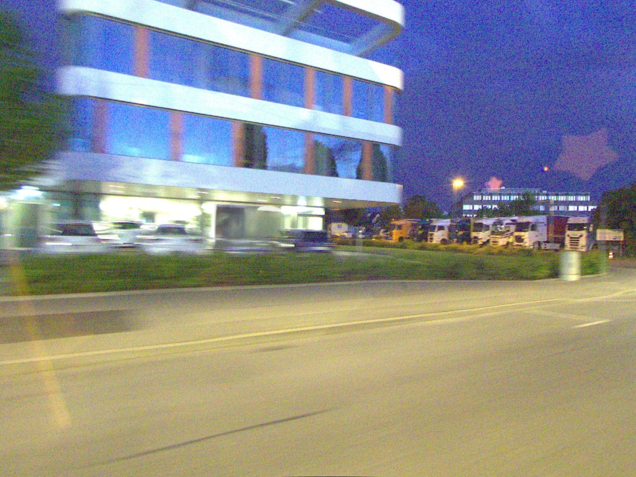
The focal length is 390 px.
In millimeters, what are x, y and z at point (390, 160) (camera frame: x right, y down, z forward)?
(4566, -4680, 24430)

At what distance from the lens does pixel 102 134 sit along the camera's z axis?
17728mm

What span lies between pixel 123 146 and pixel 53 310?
14.2 m

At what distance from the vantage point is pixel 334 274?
12797 mm

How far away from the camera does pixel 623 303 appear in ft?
33.0

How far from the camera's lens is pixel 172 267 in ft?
37.4

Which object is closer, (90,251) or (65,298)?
(65,298)

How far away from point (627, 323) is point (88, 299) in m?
11.2

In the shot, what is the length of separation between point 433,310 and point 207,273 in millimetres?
5863

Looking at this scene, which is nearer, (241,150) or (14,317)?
(14,317)

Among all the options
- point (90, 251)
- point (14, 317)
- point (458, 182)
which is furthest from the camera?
point (458, 182)

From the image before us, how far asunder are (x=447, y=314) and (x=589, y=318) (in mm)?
2917

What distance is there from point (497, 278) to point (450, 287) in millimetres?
3153

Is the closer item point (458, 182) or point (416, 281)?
point (416, 281)

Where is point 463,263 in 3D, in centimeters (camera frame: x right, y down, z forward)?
(527, 88, 1394)

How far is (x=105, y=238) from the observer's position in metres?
11.9

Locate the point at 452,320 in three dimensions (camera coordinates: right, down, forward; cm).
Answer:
(284, 165, 811)

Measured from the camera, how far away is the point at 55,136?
13.0 m

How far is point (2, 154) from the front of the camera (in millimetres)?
11673

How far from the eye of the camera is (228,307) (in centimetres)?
843

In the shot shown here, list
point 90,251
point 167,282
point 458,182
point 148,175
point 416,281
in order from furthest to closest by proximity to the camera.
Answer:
point 458,182 → point 148,175 → point 416,281 → point 90,251 → point 167,282

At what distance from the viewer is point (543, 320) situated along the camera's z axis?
7.99 meters

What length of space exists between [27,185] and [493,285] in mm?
15548
